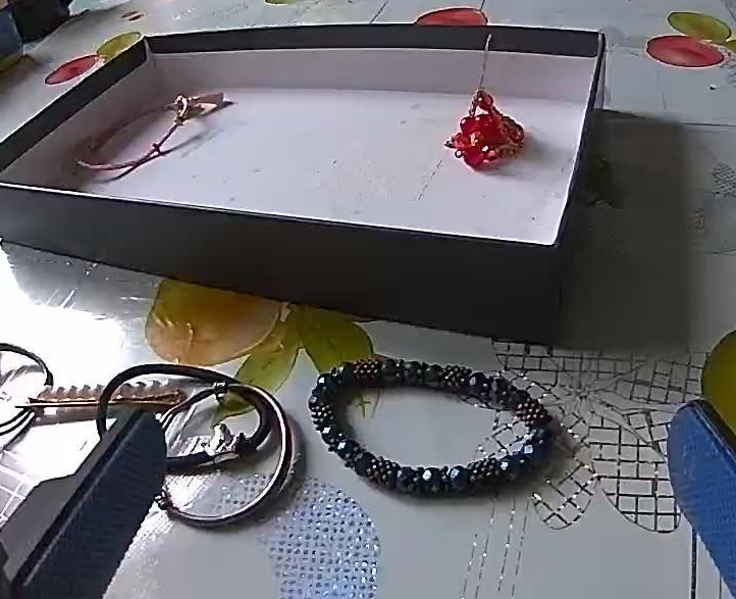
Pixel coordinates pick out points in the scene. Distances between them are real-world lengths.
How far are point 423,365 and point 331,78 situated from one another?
21.6 centimetres

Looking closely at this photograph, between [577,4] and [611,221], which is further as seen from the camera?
[577,4]

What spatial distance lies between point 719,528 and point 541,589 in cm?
6.6

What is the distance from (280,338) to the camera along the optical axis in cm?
21.9

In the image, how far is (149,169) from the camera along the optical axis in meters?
0.318

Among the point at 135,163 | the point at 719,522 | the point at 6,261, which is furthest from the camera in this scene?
the point at 135,163

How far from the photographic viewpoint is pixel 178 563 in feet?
0.528

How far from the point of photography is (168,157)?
12.69 inches

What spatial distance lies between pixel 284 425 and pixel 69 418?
0.275ft

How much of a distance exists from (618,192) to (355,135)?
132 millimetres

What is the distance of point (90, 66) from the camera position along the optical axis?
482 mm

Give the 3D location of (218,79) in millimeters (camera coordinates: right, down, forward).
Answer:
(-97, -138, 375)

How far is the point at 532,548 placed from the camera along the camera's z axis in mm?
149

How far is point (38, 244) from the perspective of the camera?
28.1 cm

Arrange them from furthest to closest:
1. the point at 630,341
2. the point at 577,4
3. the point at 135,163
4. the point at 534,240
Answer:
the point at 577,4 > the point at 135,163 > the point at 534,240 > the point at 630,341

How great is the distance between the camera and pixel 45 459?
19.2 cm

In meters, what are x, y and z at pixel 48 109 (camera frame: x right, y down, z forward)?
(-0.187, -0.105, 0.318)

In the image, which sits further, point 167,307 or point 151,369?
point 167,307

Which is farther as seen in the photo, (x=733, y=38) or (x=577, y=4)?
(x=577, y=4)

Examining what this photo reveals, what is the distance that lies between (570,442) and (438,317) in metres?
0.060

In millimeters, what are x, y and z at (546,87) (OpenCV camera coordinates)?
(91, -108, 299)

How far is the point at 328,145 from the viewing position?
0.989ft

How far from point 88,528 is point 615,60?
36.0cm
